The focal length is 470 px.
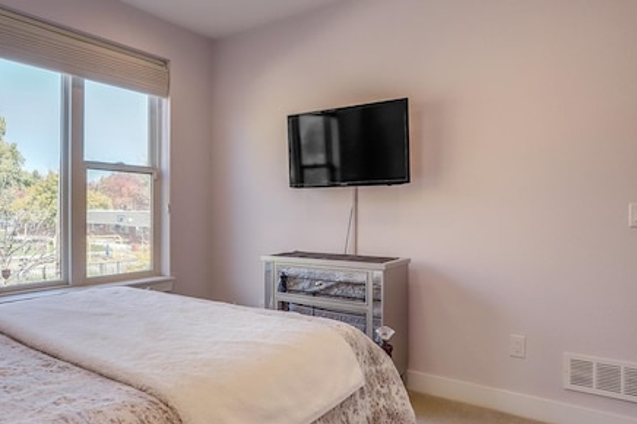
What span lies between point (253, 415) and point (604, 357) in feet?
7.21

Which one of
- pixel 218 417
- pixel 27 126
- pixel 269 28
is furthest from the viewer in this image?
pixel 269 28

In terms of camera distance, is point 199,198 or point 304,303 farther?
point 199,198

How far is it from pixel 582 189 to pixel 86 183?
306 centimetres

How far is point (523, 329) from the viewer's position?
2831 mm

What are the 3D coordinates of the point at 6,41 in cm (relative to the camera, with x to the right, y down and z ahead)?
(-187, -102, 263)

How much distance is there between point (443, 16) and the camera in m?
3.06

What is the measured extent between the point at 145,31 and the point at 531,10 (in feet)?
8.48

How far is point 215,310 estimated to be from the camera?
1.90 meters

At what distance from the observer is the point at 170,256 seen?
370 cm

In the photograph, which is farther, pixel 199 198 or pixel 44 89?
pixel 199 198

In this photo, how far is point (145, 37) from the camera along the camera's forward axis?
3.45 metres

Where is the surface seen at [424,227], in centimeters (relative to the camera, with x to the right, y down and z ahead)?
(67, 10, 313)

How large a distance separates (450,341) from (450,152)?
117 cm

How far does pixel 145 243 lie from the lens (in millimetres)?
3627

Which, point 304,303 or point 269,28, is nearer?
point 304,303

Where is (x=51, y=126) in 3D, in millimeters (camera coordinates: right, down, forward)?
(-1808, -581, 3009)

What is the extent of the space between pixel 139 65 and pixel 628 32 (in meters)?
3.04

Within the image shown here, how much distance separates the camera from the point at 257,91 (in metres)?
3.83

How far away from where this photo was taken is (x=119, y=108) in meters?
3.45

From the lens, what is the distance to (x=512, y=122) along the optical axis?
2858 millimetres

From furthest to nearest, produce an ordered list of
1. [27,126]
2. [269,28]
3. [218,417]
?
[269,28], [27,126], [218,417]

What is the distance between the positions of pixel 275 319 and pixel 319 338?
0.84 ft
